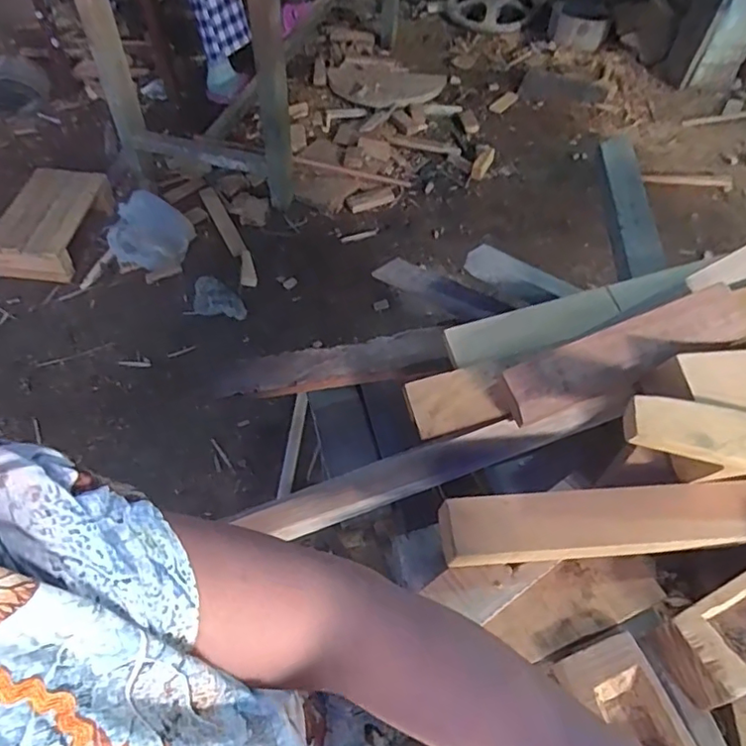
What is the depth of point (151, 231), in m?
1.649
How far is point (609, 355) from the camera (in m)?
0.513
